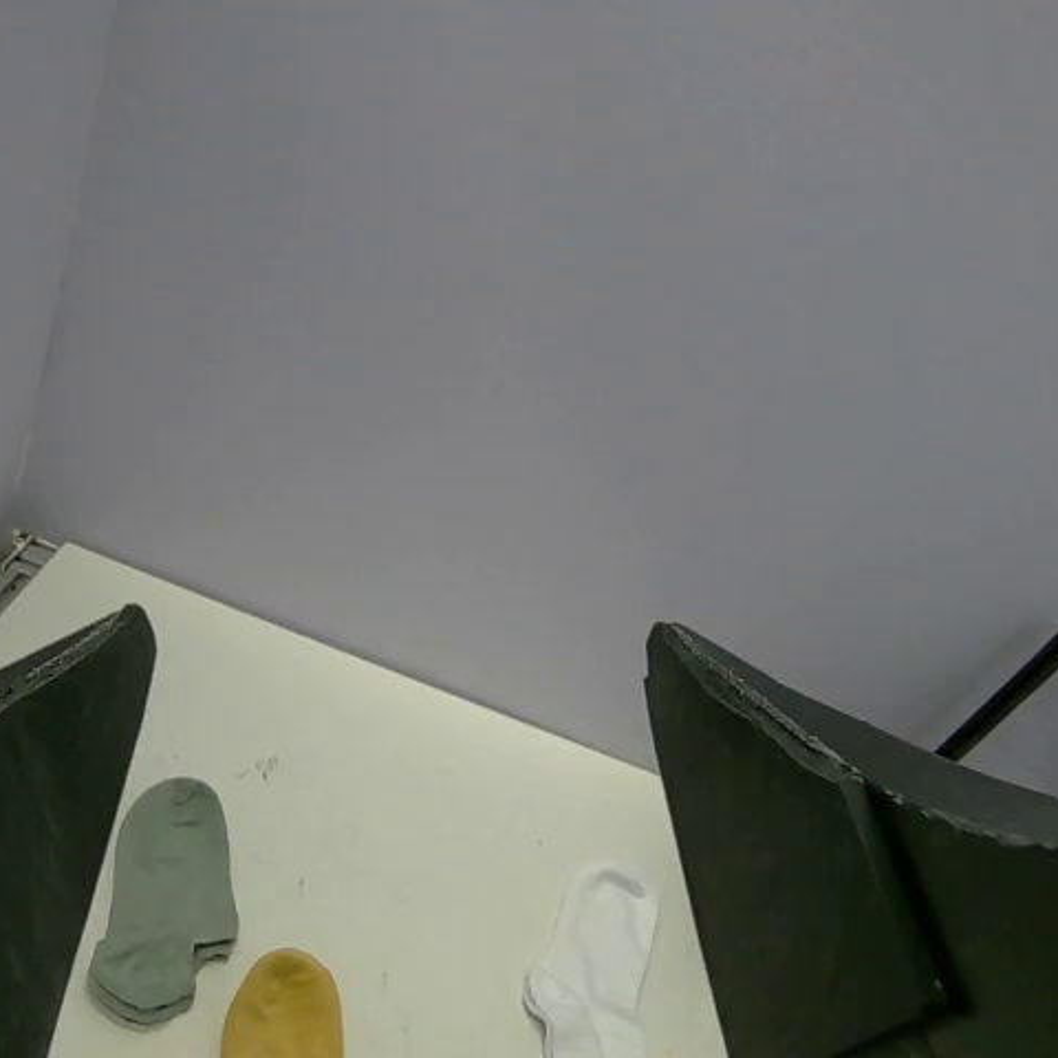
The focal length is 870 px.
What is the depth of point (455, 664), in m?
0.84
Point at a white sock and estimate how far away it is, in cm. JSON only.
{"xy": [583, 986], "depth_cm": 64.3}
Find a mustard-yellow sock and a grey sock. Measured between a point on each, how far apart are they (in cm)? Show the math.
Mustard-yellow sock: pixel (285, 1015), depth ≈ 52.4 cm
Grey sock: pixel (173, 924), depth ≈ 54.2 cm
Difference across the image ≈ 8.8 cm
Depth difference = 54.2 - 52.4 = 1.8 cm
Distance = √(difference across the image² + depth difference²) = √(8.8² + 1.8²) = 9.0 cm
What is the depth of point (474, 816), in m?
0.74
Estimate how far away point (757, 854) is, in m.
0.10
